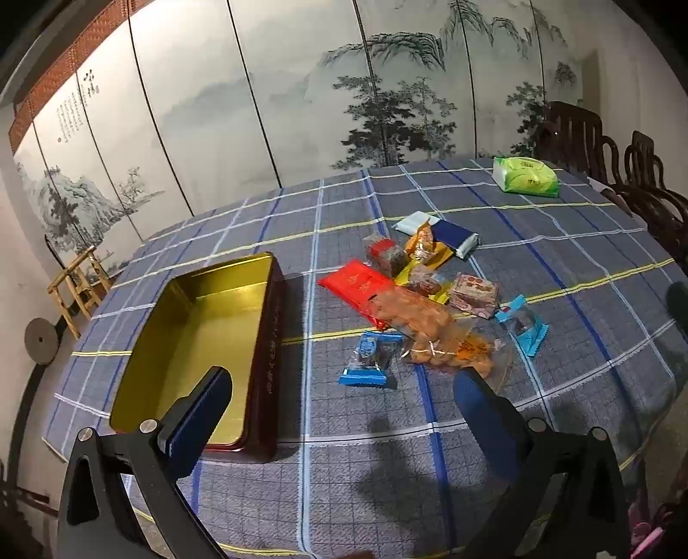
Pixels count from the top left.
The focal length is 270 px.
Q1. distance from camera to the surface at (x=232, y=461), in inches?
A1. The distance from the camera to the surface at (x=232, y=461) is 6.9 inches.

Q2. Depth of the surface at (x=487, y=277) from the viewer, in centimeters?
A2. In camera coordinates, the surface at (x=487, y=277) has a depth of 28.3 centimeters.

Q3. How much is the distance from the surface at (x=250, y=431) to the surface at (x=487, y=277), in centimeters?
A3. distance from the surface at (x=250, y=431) to the surface at (x=487, y=277) is roughly 29.1 centimeters

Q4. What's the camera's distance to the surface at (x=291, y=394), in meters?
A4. From where the picture was taken, the surface at (x=291, y=394) is about 0.226 meters away.

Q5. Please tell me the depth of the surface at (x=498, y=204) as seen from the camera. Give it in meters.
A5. The range from the camera to the surface at (x=498, y=204) is 0.406 meters.

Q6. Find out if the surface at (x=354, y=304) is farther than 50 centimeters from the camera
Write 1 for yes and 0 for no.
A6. 0

